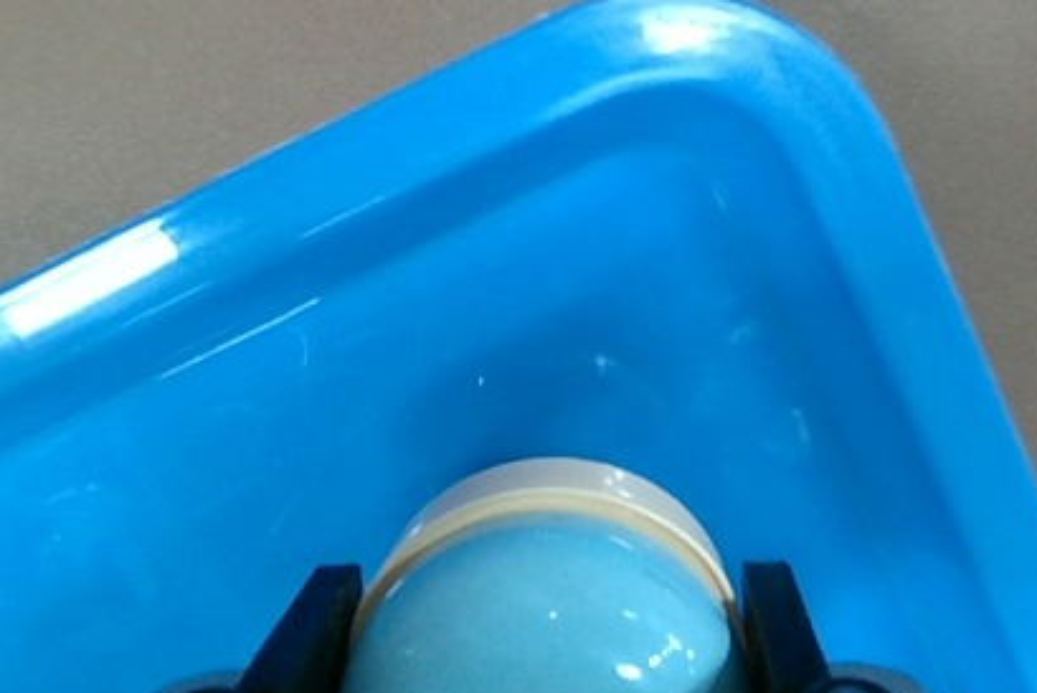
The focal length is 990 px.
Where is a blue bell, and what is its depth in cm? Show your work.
Position in the image: (548, 653)
Endpoints: (351, 656), (741, 656)
Apparent span = 741 − 351 = 390 px
Real span ≈ 5.2 cm
Distance from the camera = focal length × real span ÷ apparent span = 990 × 5.2 ÷ 390 = 13.2 cm
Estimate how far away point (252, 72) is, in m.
0.170
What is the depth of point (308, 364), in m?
0.175
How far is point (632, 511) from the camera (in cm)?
14.4
